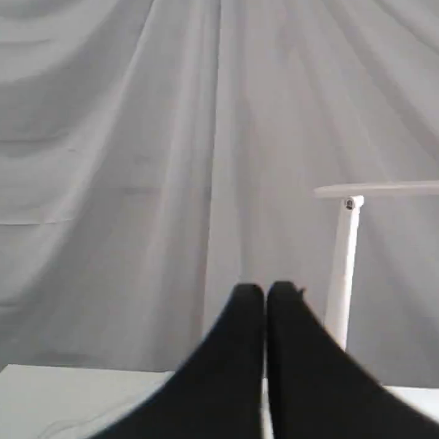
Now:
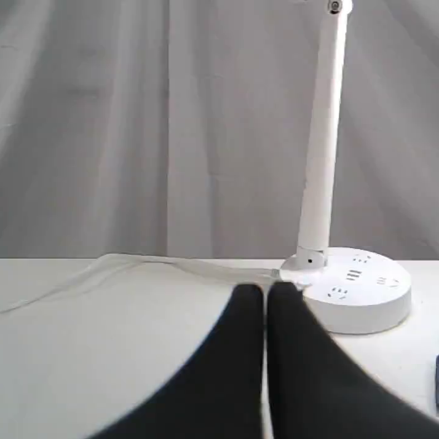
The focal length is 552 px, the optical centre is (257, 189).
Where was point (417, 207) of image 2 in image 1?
[434, 304]
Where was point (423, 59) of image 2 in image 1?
out of view
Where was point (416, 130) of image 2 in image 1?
[434, 233]
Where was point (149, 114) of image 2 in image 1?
[192, 213]
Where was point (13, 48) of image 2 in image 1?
[79, 152]
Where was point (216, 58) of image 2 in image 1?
[254, 166]
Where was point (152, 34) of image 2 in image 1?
[199, 144]
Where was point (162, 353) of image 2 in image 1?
out of view
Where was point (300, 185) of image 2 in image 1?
[325, 282]
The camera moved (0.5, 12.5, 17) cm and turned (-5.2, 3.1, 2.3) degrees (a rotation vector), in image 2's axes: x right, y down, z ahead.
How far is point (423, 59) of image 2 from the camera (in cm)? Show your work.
Match in image 1: out of view, so can't triangulate
Estimated depth: about 153.9 cm
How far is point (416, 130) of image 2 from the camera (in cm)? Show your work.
Match in image 1: (434, 233)
Lens distortion: small
Corrected for the turn = (434, 233) rotated by (5.2, -3.1, -2.3) degrees = (402, 176)
Shift in y = 176 - 130 = 46 px
Pixels from centre = 176 - 189 = -13 px
Depth = (focal length * move down - pixels from centre * move ahead) / shift = (552 * 12.5 - (-13) * 17) / 46 = (6900 - (-221)) / 46 = 7121 / 46 = 154.8 cm
